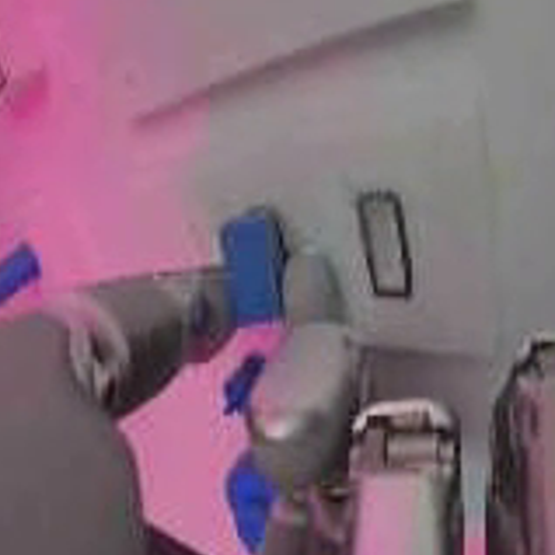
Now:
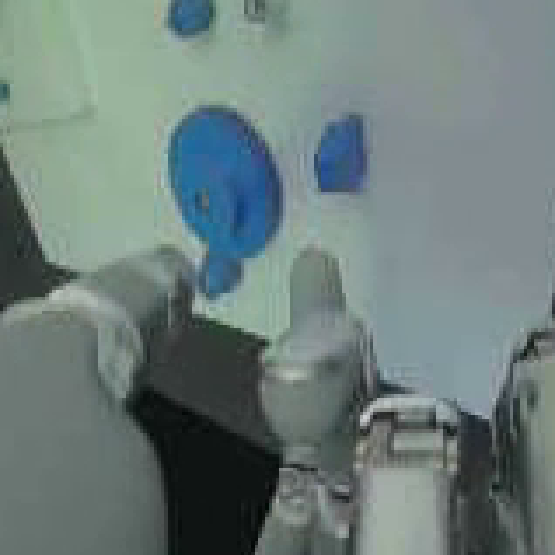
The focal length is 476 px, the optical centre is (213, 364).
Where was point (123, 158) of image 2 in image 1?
[179, 462]
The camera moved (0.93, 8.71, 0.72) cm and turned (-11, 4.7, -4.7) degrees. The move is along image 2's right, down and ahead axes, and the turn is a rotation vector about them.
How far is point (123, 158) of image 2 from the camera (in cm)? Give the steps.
In image 1: (179, 462)
Lens distortion: too large to triangulate
Depth by eye ≈ 26.8 cm
